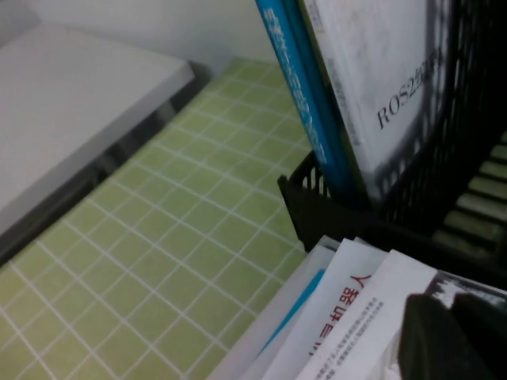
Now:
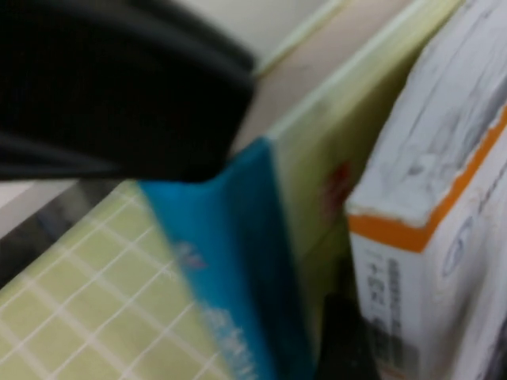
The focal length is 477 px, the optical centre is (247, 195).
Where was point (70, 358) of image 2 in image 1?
[184, 177]
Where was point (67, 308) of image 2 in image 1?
[179, 154]
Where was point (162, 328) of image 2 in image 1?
[241, 158]
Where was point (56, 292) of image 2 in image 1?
[170, 146]
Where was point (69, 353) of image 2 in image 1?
[183, 175]
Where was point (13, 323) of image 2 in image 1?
[145, 164]
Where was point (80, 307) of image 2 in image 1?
[187, 152]
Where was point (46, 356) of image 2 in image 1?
[169, 178]
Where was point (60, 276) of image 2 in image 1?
[171, 138]
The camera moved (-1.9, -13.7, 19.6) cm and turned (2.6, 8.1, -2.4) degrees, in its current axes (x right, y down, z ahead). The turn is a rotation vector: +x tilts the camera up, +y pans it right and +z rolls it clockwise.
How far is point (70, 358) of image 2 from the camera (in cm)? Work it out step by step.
Match in image 1: (184, 177)
Lens distortion: small
Without the rotation = (184, 177) rotated by (-2.6, -8.1, 2.4) degrees = (114, 194)
Disparity in y = 194 - 358 = -164 px
Pixels from centre = 194 - 195 = -1 px
Depth = (focal length × move down - pixels from centre × move ahead) / disparity = (477 × (-13.7) - (-1) × 19.6) / (-164) = (-6534.9 - (-19.6)) / (-164) = -6515.3 / (-164) = 39.7 cm
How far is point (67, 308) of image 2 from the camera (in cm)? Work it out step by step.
Match in image 1: (179, 154)
Lens distortion: small
Without the rotation = (179, 154) rotated by (-2.6, -8.1, 2.4) degrees = (110, 171)
Disparity in y = 171 - 308 = -137 px
Pixels from centre = 171 - 195 = -24 px
Depth = (focal length × move down - pixels from centre × move ahead) / disparity = (477 × (-13.7) - (-24) × 19.6) / (-137) = (-6534.9 - (-470.4)) / (-137) = -6064.5 / (-137) = 44.3 cm
